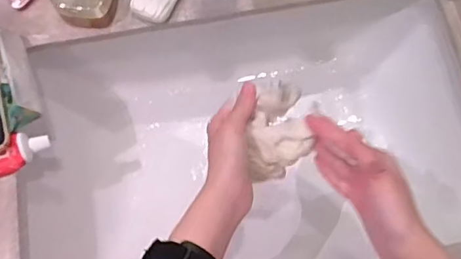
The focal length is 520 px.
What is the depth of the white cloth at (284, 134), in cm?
49.6
